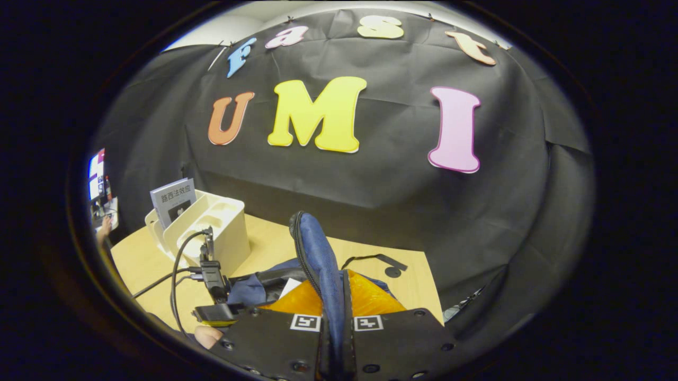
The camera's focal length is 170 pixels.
- farther one between the surface at (427, 259) and the surface at (407, 279): the surface at (427, 259)
- estimated depth of the surface at (438, 155): 16.4 inches
- the cream bookshelf depth (from camera): 13.0 inches
- the black strap camera range: 20.6 inches
- wooden table position in the image: (408, 286)
